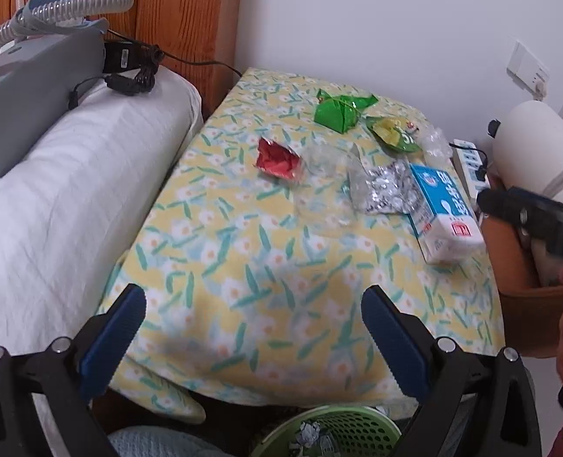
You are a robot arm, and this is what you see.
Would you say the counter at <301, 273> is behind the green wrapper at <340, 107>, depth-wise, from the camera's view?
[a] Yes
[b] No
[b]
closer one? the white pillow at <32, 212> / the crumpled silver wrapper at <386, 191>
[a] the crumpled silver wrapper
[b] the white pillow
[b]
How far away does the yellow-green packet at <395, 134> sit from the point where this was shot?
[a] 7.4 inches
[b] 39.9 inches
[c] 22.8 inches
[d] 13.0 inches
[d]
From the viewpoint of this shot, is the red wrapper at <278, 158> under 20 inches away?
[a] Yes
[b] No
[a]
